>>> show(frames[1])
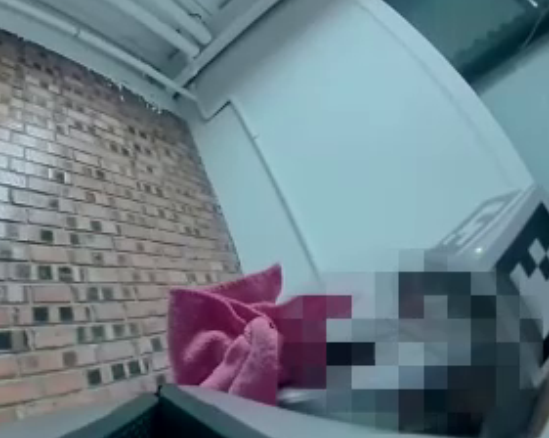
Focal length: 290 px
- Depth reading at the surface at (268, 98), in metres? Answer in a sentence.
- It's about 1.83 m away.
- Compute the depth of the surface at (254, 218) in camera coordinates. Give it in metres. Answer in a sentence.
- The depth is 1.74 m.
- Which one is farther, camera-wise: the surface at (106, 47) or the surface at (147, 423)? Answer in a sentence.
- The surface at (106, 47), it's more distant.
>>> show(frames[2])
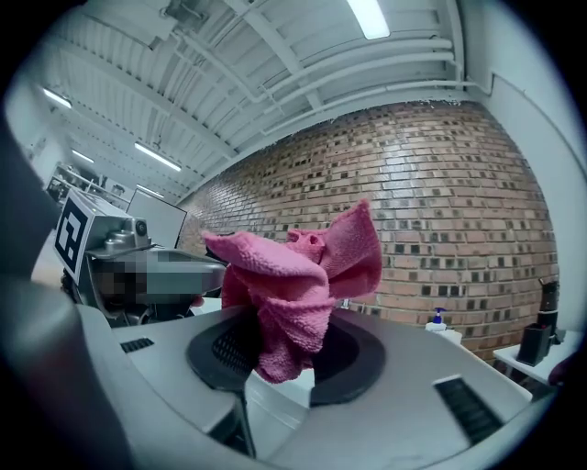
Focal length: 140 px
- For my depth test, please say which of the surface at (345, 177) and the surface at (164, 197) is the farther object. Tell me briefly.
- The surface at (164, 197).
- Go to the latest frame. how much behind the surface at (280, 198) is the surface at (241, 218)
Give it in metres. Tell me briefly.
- Around 0.20 m deeper.
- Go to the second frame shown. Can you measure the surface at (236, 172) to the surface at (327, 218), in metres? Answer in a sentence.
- I'd say 1.51 m.
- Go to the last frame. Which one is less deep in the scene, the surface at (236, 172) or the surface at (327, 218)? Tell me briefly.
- the surface at (327, 218)
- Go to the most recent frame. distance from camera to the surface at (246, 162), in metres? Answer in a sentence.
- Its depth is about 1.66 m.
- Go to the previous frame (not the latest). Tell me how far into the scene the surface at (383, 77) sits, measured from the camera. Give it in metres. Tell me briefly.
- About 1.59 m.
